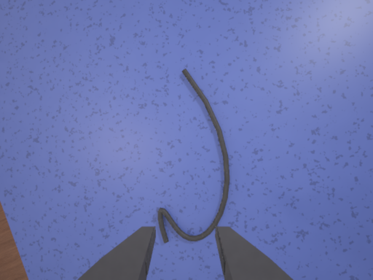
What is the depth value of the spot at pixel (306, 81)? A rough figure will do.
22 centimeters

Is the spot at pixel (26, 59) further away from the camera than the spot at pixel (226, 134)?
yes

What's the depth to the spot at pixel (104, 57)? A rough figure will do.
26 centimeters

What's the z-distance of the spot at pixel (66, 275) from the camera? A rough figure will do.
25 centimeters

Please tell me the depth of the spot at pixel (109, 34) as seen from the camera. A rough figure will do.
26 centimeters

